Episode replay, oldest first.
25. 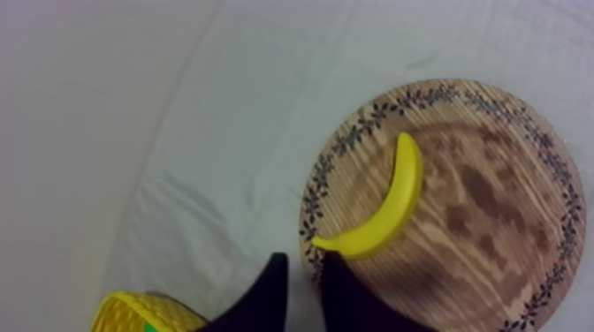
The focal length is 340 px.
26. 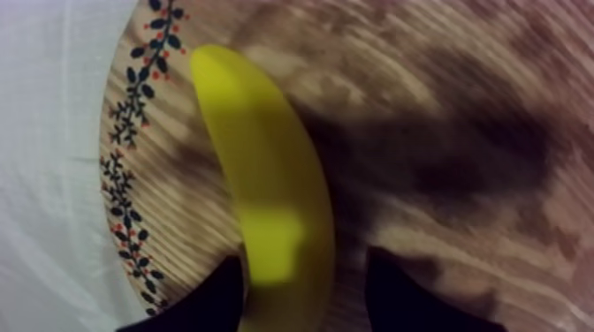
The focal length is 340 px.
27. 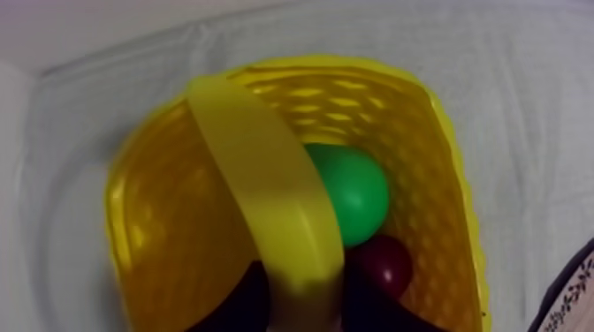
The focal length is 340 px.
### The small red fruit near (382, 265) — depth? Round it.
9 inches

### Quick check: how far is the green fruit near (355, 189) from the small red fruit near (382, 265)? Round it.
2 inches

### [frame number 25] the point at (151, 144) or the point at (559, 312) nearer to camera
the point at (559, 312)

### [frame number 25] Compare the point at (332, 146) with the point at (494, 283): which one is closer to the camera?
the point at (494, 283)

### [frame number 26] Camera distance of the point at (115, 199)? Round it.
7 inches

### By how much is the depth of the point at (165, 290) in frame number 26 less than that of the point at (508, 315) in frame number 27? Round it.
3 inches

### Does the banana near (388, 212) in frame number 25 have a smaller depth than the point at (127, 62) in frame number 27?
no

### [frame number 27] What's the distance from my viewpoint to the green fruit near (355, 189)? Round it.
9 inches

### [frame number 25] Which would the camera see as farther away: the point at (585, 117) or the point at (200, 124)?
the point at (200, 124)

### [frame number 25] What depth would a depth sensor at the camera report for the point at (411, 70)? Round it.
15 inches

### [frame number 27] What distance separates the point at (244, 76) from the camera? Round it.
8 inches

